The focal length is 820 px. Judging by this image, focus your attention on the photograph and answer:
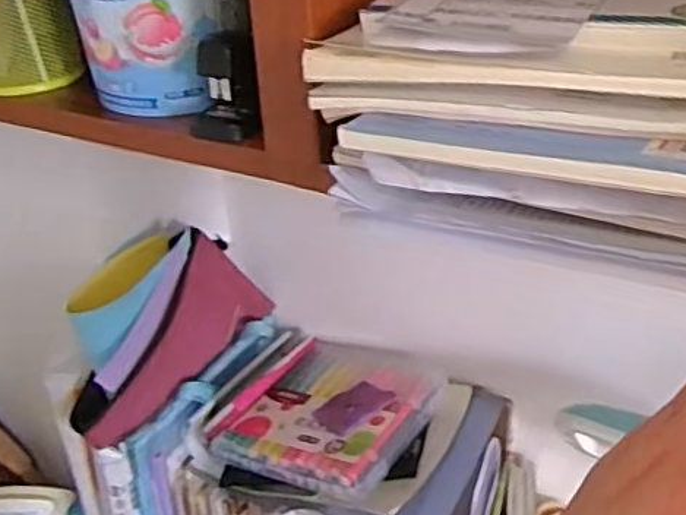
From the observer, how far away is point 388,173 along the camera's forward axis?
0.387m

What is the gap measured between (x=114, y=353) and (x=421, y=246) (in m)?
0.404

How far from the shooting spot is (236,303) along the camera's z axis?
3.071 ft

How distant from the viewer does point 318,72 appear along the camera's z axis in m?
0.393

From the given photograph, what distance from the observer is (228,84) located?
0.486 meters

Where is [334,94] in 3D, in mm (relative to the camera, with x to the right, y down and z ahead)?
(-4, -78, 391)

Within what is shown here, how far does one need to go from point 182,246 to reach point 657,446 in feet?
1.989

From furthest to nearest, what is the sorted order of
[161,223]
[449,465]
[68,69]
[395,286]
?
[395,286] → [161,223] → [449,465] → [68,69]

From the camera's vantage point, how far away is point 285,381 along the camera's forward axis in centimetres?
91.7

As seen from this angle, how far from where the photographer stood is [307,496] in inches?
31.91

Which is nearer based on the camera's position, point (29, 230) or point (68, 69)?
point (68, 69)

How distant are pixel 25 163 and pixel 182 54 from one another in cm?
56.2

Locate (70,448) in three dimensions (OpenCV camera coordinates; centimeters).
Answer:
(-27.4, 19.2, 83.3)

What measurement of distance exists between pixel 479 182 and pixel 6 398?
95.6 cm

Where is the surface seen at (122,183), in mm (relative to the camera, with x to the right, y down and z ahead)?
(-297, -100, 1111)

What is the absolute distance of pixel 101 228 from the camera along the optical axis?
44.09 inches

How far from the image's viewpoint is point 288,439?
82.7cm

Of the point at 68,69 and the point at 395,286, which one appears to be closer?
the point at 68,69

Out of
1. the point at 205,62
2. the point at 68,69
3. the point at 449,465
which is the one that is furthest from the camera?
the point at 449,465

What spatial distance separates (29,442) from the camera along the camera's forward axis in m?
1.165

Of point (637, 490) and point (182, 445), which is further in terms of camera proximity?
point (182, 445)

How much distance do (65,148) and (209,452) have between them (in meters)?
0.419

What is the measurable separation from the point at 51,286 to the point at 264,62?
0.763m
